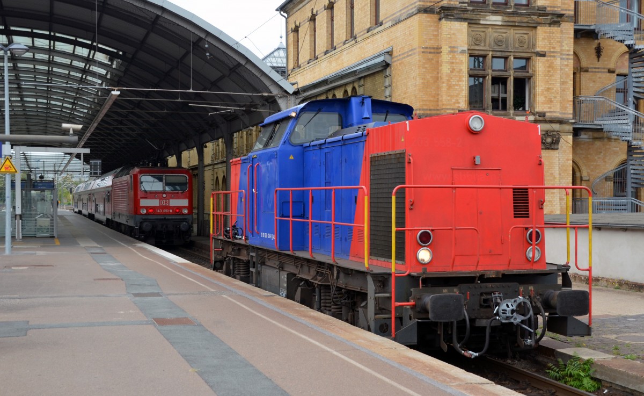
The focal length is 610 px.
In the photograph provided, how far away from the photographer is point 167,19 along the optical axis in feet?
65.9

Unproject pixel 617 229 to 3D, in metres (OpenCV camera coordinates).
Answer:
(6.11, 0.65, 12.54)

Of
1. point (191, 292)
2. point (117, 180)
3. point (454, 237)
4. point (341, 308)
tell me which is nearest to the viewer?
point (454, 237)

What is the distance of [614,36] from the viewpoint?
2206 cm

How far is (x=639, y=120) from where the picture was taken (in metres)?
23.2

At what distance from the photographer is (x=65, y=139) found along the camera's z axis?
17016 millimetres

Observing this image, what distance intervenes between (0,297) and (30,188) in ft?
54.7

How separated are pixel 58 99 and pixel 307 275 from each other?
32670 mm

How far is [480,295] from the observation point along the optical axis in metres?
6.96

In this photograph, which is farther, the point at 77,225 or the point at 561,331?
the point at 77,225

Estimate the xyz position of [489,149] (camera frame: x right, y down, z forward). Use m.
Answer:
(2.09, -0.61, 7.56)

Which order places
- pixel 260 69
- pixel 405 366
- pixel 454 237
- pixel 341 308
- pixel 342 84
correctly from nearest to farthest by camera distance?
pixel 405 366, pixel 454 237, pixel 341 308, pixel 260 69, pixel 342 84

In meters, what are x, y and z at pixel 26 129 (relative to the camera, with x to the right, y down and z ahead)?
(-25.91, -5.97, 53.12)

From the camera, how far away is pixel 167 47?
2391 cm

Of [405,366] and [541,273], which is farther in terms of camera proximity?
[541,273]

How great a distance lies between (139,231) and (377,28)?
12.8 m

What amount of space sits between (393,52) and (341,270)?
48.7 ft

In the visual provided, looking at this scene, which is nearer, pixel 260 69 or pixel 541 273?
pixel 541 273

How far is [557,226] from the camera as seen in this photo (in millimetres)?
8008

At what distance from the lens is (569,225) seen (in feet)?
24.0

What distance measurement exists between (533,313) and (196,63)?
2015 centimetres

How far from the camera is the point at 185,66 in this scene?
25.6 m

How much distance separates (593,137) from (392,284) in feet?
63.8
